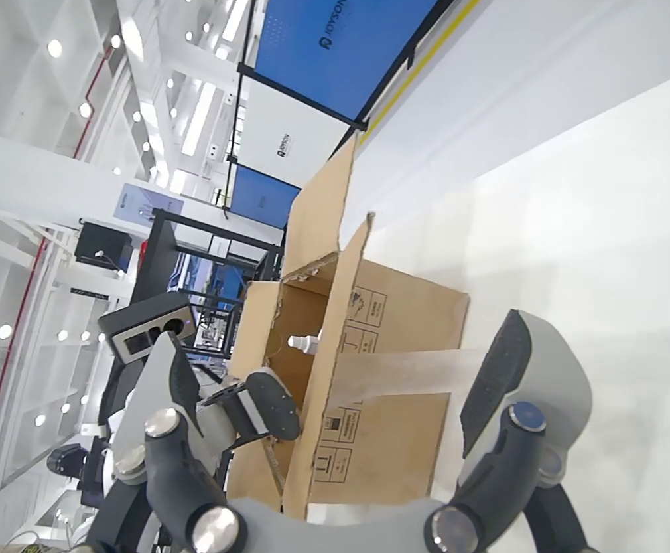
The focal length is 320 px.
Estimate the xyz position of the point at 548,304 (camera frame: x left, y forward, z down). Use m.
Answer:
(-0.177, 0.251, 0.024)

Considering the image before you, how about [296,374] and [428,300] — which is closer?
[428,300]

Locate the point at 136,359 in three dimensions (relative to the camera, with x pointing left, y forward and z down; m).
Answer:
(0.163, 0.263, 0.069)

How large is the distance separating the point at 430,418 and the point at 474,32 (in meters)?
1.972

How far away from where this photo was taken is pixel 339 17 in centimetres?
207.8

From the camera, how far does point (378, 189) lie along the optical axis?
7.355 feet

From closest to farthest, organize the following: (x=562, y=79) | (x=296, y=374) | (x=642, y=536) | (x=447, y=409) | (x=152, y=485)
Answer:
(x=152, y=485) < (x=642, y=536) < (x=447, y=409) < (x=296, y=374) < (x=562, y=79)

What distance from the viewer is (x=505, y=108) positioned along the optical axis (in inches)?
48.17

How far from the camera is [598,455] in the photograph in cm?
18.6

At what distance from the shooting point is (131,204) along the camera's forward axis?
3.371m

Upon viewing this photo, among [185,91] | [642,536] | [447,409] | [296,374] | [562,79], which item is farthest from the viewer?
[185,91]

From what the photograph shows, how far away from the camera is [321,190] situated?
38.9 centimetres

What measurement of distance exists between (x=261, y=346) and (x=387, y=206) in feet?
5.322

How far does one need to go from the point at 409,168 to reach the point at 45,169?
3612mm

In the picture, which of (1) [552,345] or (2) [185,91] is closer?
(1) [552,345]

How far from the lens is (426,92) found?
1937 mm

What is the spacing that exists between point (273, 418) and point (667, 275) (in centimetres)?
28.3

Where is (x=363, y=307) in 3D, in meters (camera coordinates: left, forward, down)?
(-0.027, 0.308, 0.033)

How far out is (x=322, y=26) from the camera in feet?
7.053

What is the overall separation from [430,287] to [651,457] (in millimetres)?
207

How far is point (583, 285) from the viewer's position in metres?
0.228

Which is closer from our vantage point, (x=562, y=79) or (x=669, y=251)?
(x=669, y=251)

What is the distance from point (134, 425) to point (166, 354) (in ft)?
0.079
